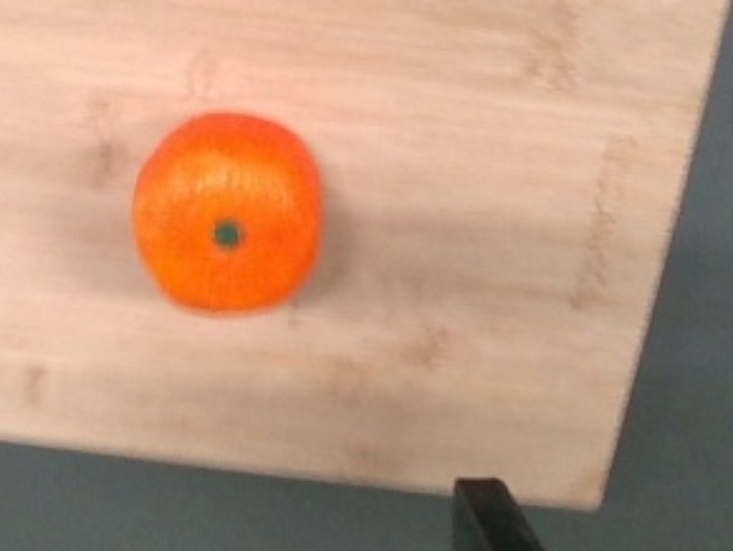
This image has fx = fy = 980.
> What's the depth to point <708, 403>? [mm] Number only.
422
> Checking: how far is point <691, 425> from my camera right now? [mm] Number only.
425
> what depth is point <281, 542> at
[mm] Number only.
424
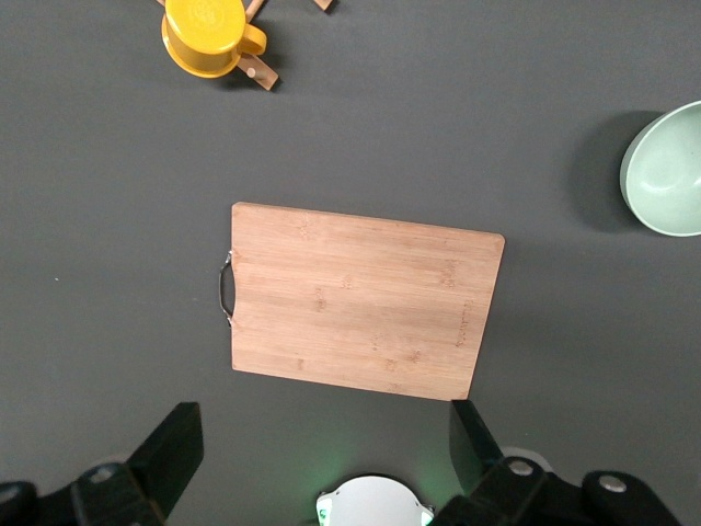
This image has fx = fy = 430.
> What's the depth to point <222, 232>? [mm] Number only.
539
> Checking: how far is point <484, 455> from my camera right now? [mm] Number only.
115
> what depth is point <682, 384> at
[mm] Number only.
552
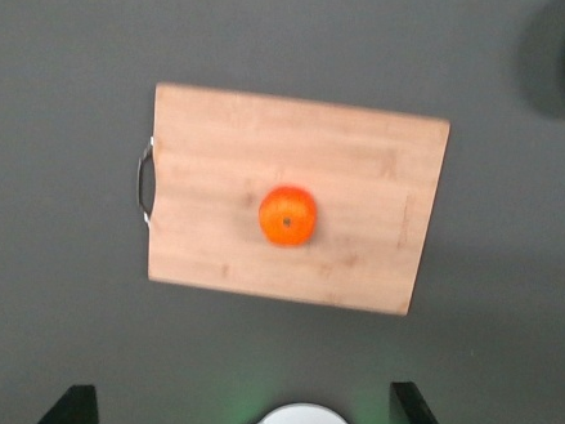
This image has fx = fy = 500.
> What's the depth to point <256, 306>? [mm] Number only.
634
> Checking: how far is point <34, 299> from my camera right now? [mm] Number only.
647
> what depth is point <296, 121> at
[mm] Number only.
564
